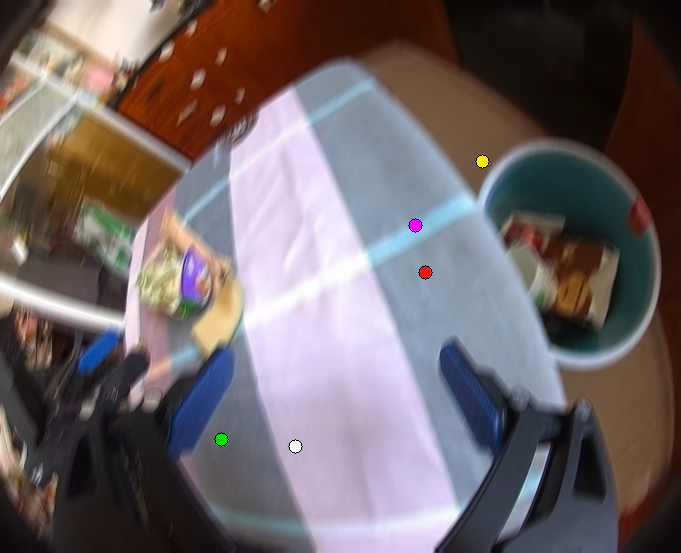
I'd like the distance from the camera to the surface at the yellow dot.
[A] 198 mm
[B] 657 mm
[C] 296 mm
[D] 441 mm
B
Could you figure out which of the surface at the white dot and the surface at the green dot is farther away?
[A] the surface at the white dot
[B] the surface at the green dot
B
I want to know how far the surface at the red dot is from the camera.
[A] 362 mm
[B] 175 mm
B
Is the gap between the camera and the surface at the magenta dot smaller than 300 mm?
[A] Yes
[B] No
A
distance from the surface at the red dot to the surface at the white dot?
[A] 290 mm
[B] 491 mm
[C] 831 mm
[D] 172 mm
D
